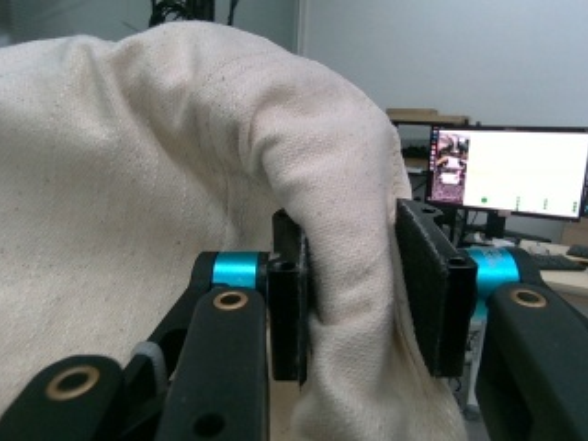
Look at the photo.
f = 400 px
Do you have the cloth in sight? Write 1 for yes and 0 for no. 1
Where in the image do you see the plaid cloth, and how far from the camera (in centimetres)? Plaid cloth not visible
